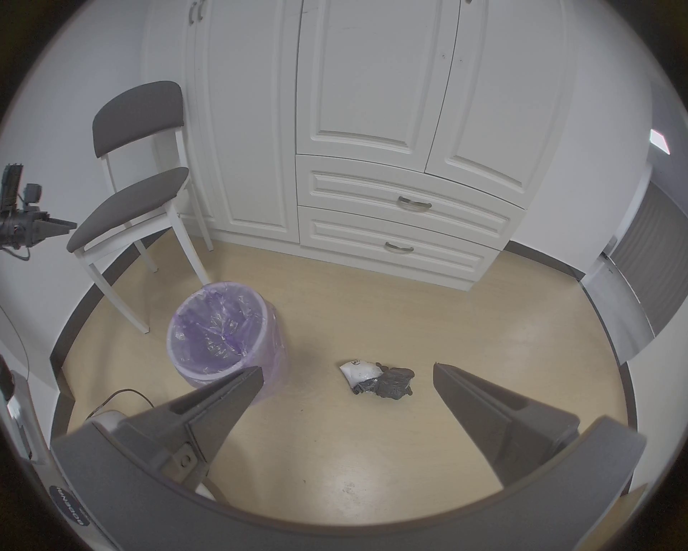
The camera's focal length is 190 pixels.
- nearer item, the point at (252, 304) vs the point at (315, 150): The point at (252, 304).
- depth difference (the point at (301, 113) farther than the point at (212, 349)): 0.06 metres.
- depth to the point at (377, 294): 0.73 metres.
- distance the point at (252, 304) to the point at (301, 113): 0.54 metres.
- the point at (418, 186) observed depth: 0.51 metres.
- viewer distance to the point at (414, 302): 0.72 metres.
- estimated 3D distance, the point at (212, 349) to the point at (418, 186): 0.72 metres.
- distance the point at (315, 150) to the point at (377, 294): 0.56 metres.
